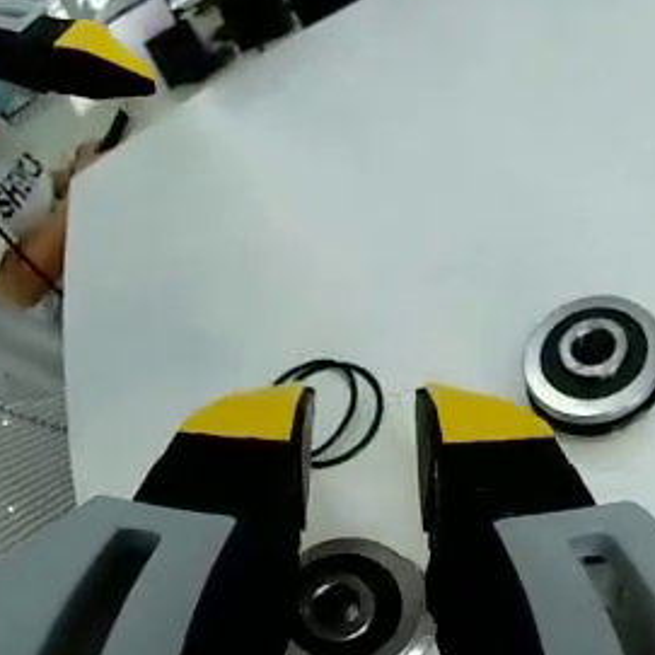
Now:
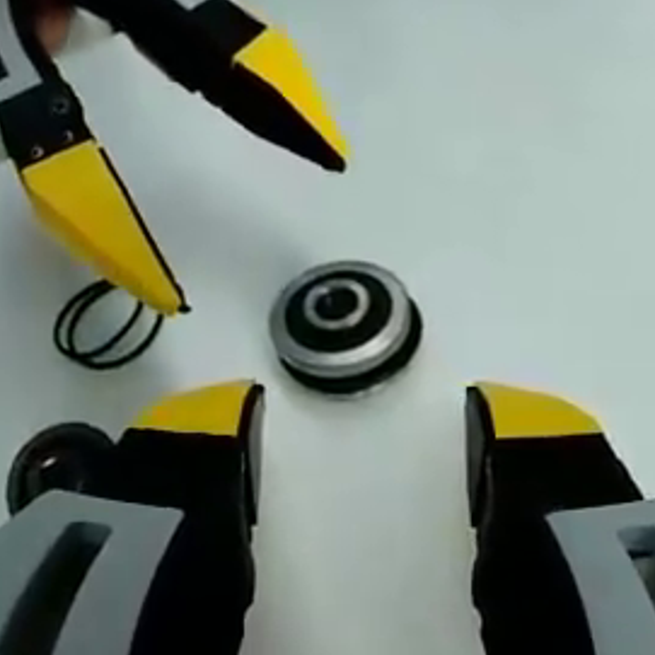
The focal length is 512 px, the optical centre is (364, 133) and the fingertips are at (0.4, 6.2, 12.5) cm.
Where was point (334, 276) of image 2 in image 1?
[575, 318]
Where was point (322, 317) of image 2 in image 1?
[578, 362]
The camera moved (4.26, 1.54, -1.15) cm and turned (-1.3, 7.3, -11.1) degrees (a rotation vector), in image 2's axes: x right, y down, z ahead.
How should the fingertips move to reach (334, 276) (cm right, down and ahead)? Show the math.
Same point in image 1: (575, 318)
Lens distortion: too large to triangulate
Depth ≈ 15.2 cm
Right of the camera ≈ -0.9 cm
Down from the camera ≈ 4.4 cm
Offset = (right, down, depth) - fingertips = (-0.9, 4.4, 15.2) - (0.4, 6.2, 12.5) = (-1.3, -1.8, 2.7) cm
If I closed now, would that point be between the fingertips? no
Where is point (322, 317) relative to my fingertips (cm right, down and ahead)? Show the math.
Same point in image 1: (578, 362)
Lens distortion: too large to triangulate
Depth ≈ 13.7 cm
Right of the camera ≈ -1.2 cm
Down from the camera ≈ 5.2 cm
Offset = (right, down, depth) - fingertips = (-1.2, 5.2, 13.7) - (0.4, 6.2, 12.5) = (-1.6, -1.0, 1.2) cm
If I closed now, would that point be between the fingertips? maybe
